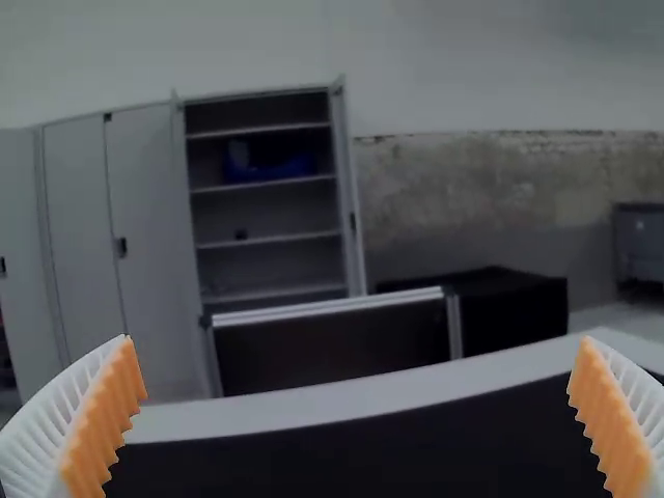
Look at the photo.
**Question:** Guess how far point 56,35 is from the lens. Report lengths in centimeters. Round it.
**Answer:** 350 cm

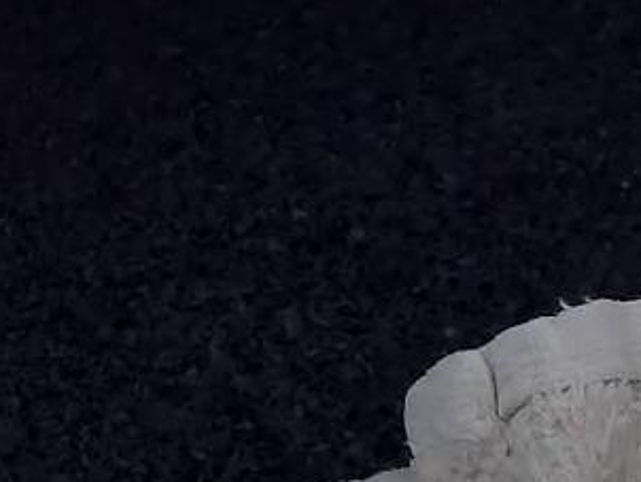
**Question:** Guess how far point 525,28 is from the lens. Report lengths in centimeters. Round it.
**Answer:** 21 cm

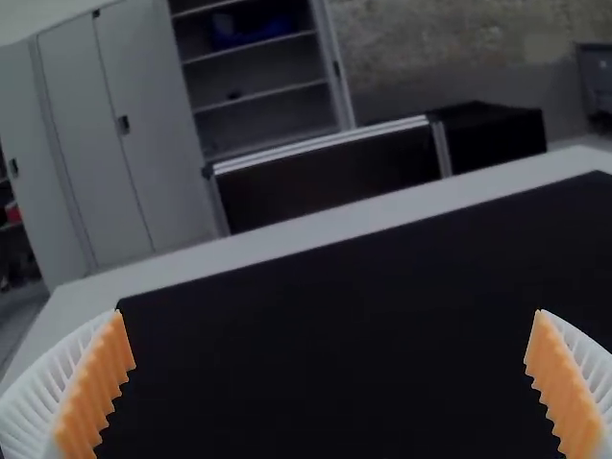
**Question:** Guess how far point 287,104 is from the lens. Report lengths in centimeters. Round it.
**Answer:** 397 cm

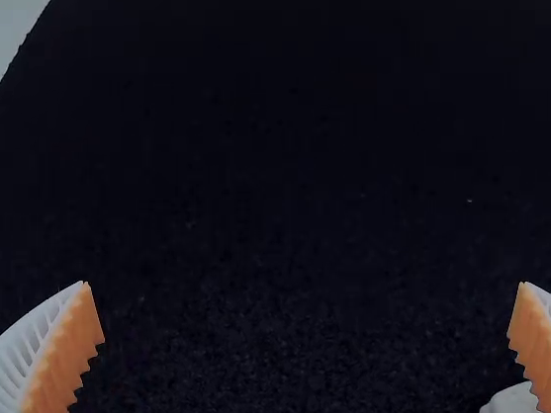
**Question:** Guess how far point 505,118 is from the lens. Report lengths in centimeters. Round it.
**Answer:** 32 cm

